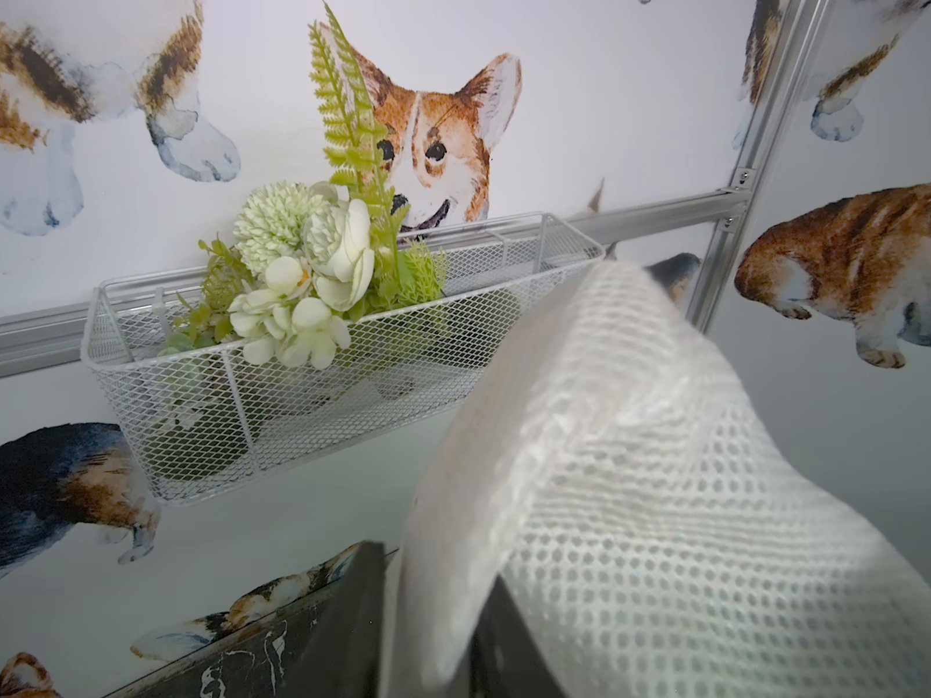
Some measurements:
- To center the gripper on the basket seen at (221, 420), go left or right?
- left
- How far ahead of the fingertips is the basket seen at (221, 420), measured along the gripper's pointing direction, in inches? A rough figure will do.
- 5 inches
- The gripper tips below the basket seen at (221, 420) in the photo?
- yes
